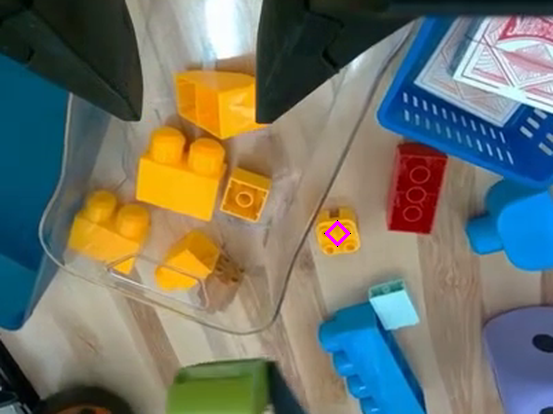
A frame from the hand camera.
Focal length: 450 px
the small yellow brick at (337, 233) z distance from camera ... 36 cm
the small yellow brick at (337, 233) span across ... 3 cm
